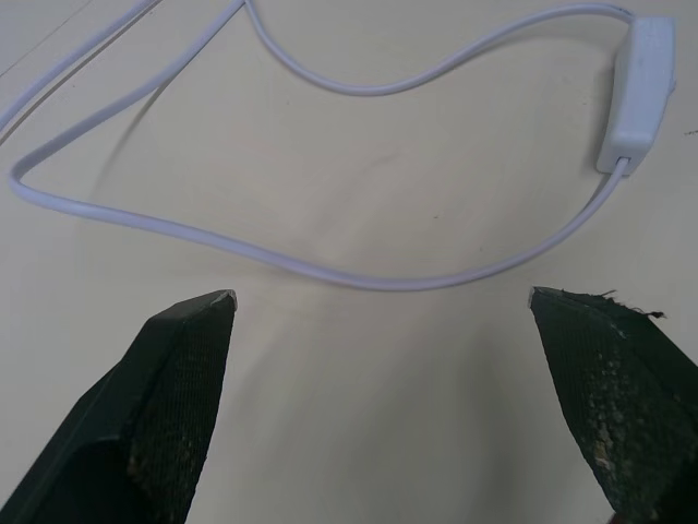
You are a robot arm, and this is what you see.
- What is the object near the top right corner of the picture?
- It is a small white plastic box attached to a cord, which looks like an inline switch.
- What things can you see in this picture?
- White cord, small white box, pale surface, two dark gripper fingers
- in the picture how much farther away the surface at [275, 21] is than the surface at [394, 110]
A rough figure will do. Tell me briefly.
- By about 0.04 m.
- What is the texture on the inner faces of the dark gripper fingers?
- They are covered in fine ridges and look worn in places.
